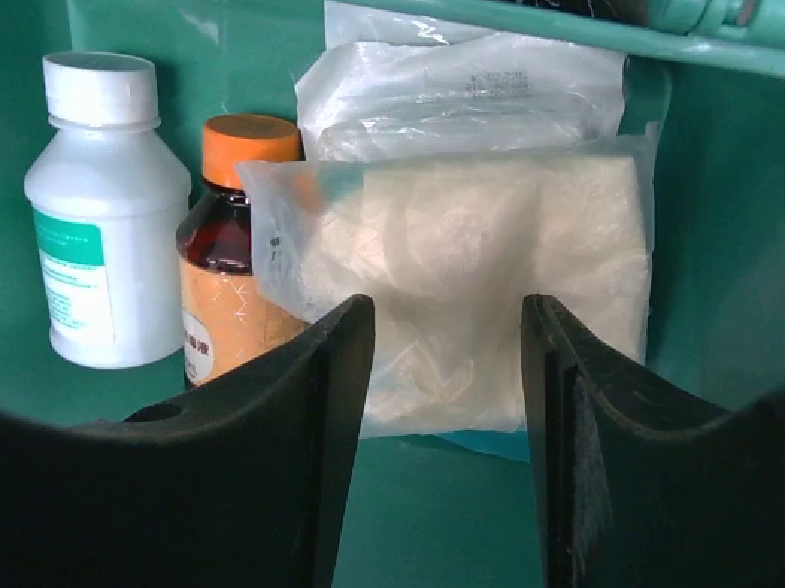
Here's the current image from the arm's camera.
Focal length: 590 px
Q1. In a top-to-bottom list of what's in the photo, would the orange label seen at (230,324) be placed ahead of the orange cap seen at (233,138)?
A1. No

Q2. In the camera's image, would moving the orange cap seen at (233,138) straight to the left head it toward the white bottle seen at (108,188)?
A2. Yes

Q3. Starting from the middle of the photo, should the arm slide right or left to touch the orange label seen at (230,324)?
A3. Left

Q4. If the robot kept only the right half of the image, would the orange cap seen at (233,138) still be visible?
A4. No

